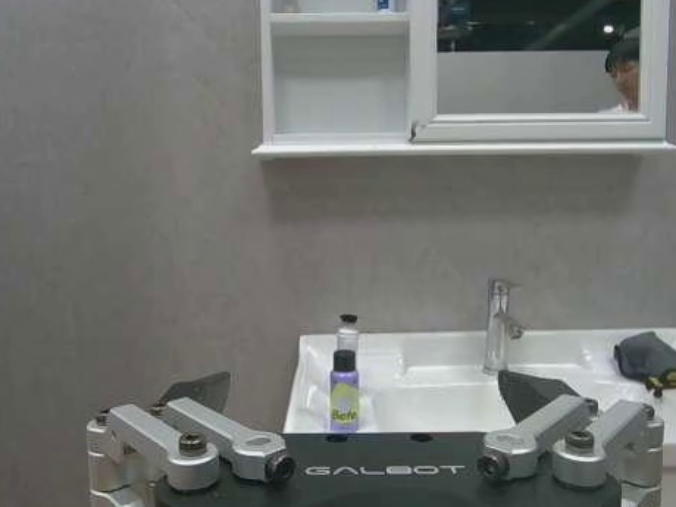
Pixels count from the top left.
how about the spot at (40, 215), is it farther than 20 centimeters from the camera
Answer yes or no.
Yes.

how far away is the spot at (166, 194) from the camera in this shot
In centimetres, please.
44.8

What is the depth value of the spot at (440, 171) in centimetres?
45.4

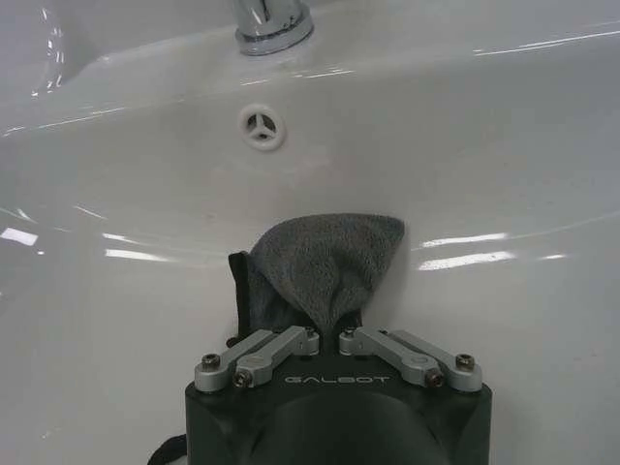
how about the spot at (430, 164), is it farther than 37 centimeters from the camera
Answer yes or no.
No.

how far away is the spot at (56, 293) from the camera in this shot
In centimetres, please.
28.8

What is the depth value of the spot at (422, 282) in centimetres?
22.0

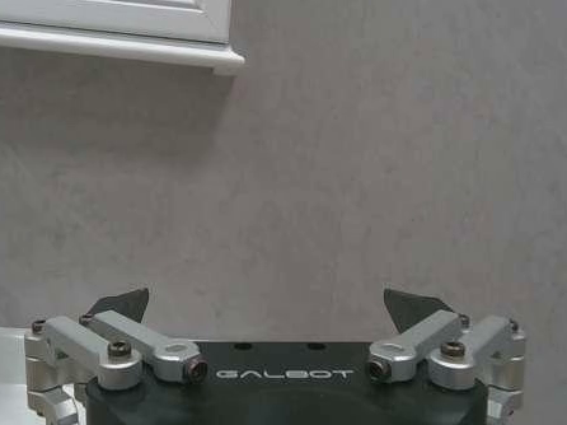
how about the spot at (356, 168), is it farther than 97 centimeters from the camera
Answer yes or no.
No.

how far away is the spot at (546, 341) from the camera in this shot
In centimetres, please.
76.2

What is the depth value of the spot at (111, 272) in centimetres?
64.7

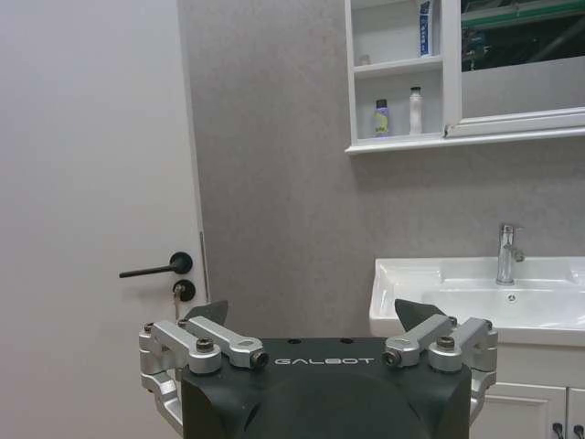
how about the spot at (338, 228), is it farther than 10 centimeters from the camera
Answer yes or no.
Yes.

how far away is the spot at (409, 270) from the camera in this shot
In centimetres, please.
25.3

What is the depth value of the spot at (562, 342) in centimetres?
15.7

